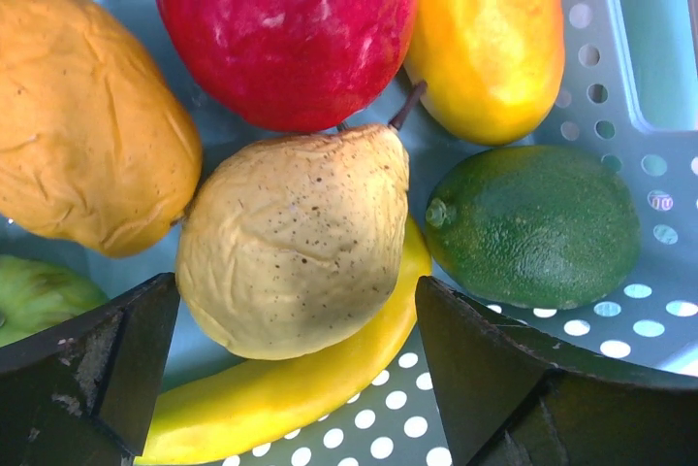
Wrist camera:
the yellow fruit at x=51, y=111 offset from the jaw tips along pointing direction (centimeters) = 0.7
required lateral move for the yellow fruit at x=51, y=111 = left
